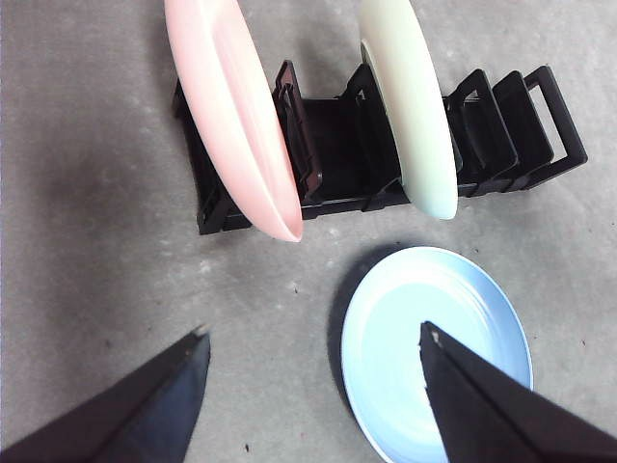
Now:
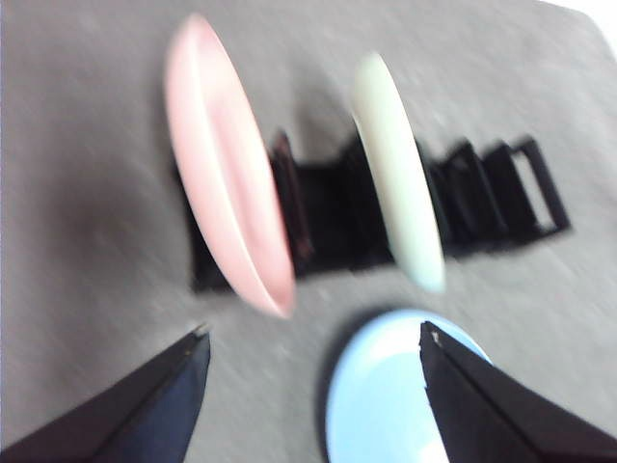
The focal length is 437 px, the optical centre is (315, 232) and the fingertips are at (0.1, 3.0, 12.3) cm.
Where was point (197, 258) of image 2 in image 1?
[204, 196]
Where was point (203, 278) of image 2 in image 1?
[212, 215]
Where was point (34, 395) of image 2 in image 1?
[45, 329]
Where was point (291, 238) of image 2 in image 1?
[299, 176]
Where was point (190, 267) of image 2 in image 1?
[198, 205]
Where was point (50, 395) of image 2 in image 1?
[61, 329]
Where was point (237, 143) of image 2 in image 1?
[239, 72]
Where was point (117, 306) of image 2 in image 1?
[124, 244]
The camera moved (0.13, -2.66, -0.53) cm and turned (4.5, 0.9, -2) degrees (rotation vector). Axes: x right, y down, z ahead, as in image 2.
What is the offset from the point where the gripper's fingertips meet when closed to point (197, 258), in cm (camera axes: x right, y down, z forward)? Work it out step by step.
In image 1: (204, 196)
Lens distortion: small
Corrected for the turn = (204, 196) rotated by (-4.5, -0.9, 2) degrees = (198, 226)
Parallax in y = 226 - 258 = -32 px
Pixels from centre = 226 - 232 = -6 px
Depth = (focal length * move down - pixels from centre * move ahead) / parallax = (437 * (-2.66) - (-6) * (-0.53)) / (-32) = (-1162.42 - 3.18) / (-32) = -1165.6 / (-32) = 36.4 cm
Right of the camera = (x - centre x) * depth / focal length = (197 - 315) * 36.4 / 437 = -9.8 cm
Down from the camera = (y - centre y) * depth / focal length = (258 - 232) * 36.4 / 437 = 2.2 cm
Offset = (right, down, depth) - fingertips = (-9.8, 2.2, 36.4) - (0.1, 3.0, 12.3) = (-9.9, -0.8, 24.1) cm
Would closing now pinch that exact spot? no
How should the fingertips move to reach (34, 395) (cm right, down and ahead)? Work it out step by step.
In image 1: (45, 329)
Lens distortion: small
Corrected for the turn = (45, 329) rotated by (-4.5, -0.9, 2) degrees = (26, 357)
Parallax in y = 357 - 395 = -38 px
Pixels from centre = 357 - 232 = 125 px
Depth = (focal length * move down - pixels from centre * move ahead) / parallax = (437 * (-2.66) - 125 * (-0.53)) / (-38) = (-1162.42 - (-66.25)) / (-38) = -1096.17 / (-38) = 28.8 cm
Right of the camera = (x - centre x) * depth / focal length = (34 - 315) * 28.8 / 437 = -18.5 cm
Down from the camera = (y - centre y) * depth / focal length = (395 - 232) * 28.8 / 437 = 10.7 cm
Offset = (right, down, depth) - fingertips = (-18.5, 10.7, 28.8) - (0.1, 3.0, 12.3) = (-18.6, 7.7, 16.5) cm
Would closing now pinch that exact spot? no
